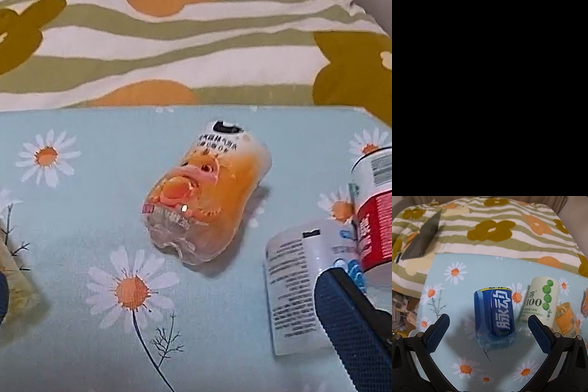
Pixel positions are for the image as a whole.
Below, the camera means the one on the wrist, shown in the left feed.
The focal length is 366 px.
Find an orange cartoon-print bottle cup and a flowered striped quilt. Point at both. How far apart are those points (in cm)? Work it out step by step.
Orange cartoon-print bottle cup: at (205, 197), depth: about 21.1 cm
Flowered striped quilt: at (158, 13), depth: about 70.2 cm
Gap across the image: about 33.3 cm
Depth gap = 70.2 - 21.1 = 49.1 cm
Distance = sqrt(gap across the image^2 + depth gap^2) = sqrt(33.3^2 + 49.1^2) = 59.3 cm
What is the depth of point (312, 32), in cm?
53.3
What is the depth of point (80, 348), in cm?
21.5
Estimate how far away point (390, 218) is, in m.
0.209
